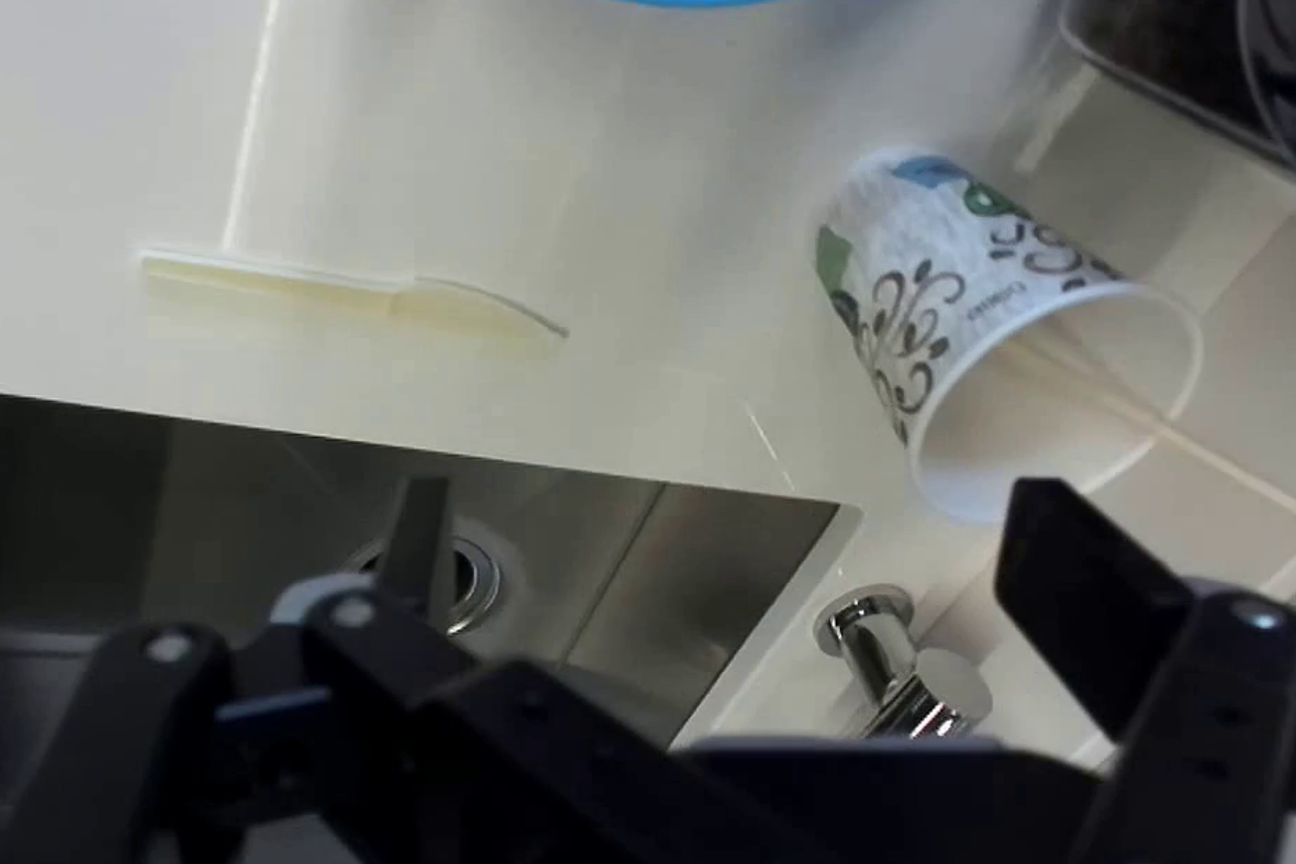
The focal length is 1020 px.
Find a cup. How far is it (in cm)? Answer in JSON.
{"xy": [954, 278], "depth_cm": 29.9}
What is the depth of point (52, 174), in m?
0.308
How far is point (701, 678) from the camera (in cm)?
57.0
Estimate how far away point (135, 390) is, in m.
0.365
